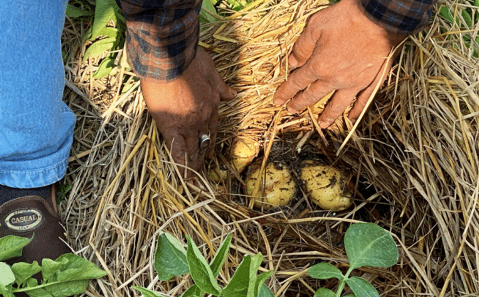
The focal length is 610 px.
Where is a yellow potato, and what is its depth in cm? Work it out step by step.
Position in the image: (326, 186)
Opposite edges: (302, 162), (347, 207)
Apparent size = sqrt((347 - 302)**2 + (207 - 162)**2) = 64 px
Real size ~ 8.5 cm
Depth = focal length * real size / apparent size = 610 * 8.5 / 64 = 81.0 cm
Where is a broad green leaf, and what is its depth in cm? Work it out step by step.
Position in the image: (69, 269)
Opposite edges: (41, 268), (105, 272)
Apparent size = sqrt((105 - 41)**2 + (272 - 268)**2) = 64 px
Real size ~ 7.1 cm
Depth = focal length * real size / apparent size = 610 * 7.1 / 64 = 67.7 cm
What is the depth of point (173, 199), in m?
0.712
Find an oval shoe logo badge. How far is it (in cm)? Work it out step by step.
Position in the image: (24, 220)
Opposite edges: (4, 222), (42, 217)
Apparent size = sqrt((42 - 4)**2 + (222 - 217)**2) = 38 px
Real size ~ 4.6 cm
Depth = focal length * real size / apparent size = 610 * 4.6 / 38 = 73.8 cm
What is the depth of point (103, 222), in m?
0.712
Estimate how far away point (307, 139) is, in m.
0.872
